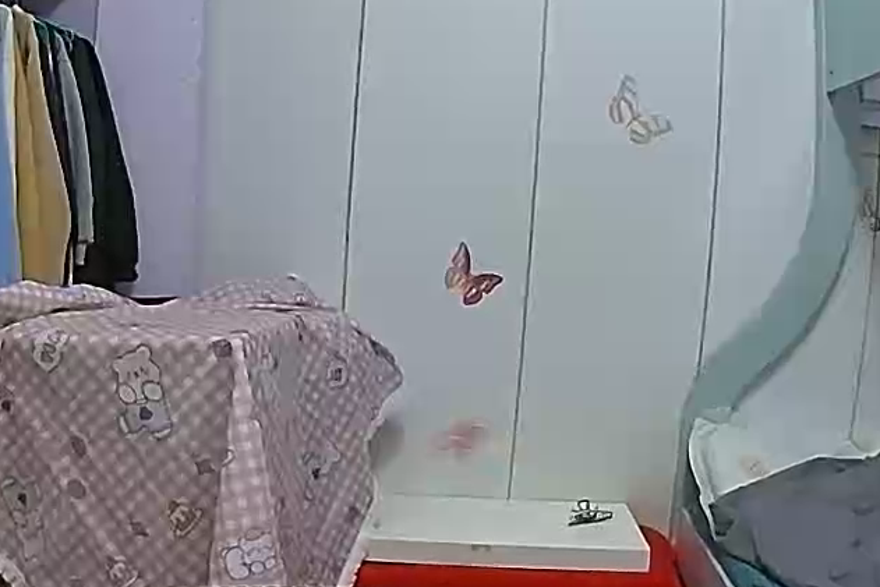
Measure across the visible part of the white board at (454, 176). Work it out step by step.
Actual span ≈ 38.6 cm
Edge pixels: (353, 170), (533, 182)
Span in the image = √((533 - 353)² + (182 - 170)²) = 180 px
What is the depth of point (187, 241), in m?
1.777
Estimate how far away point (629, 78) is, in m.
1.712
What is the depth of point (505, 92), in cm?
174.3
